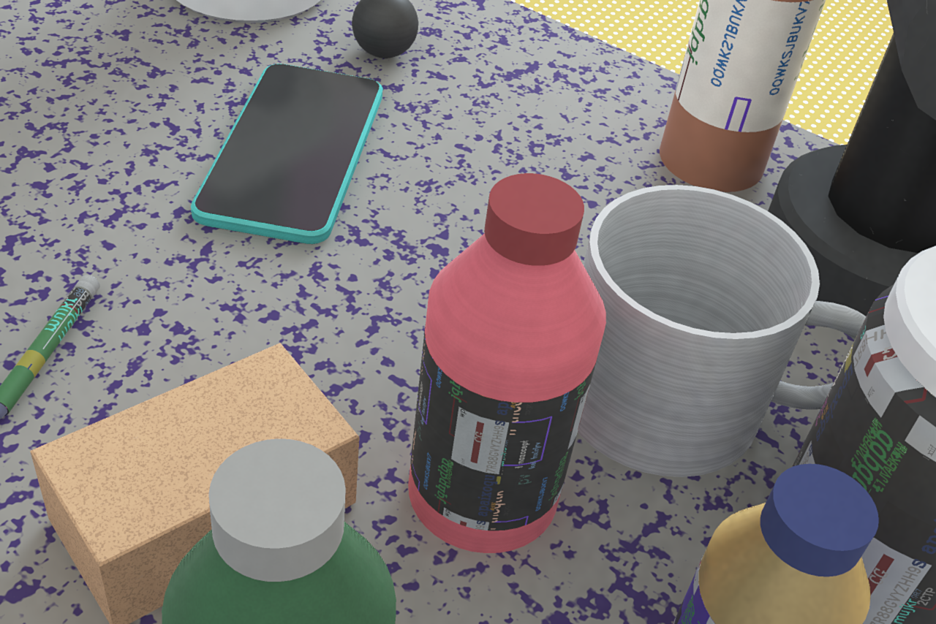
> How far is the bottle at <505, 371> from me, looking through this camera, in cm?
35.4 centimetres
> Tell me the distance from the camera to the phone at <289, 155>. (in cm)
57.8 centimetres
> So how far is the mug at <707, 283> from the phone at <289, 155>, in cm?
22.7 centimetres
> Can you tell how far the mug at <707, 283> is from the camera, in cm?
49.8 centimetres
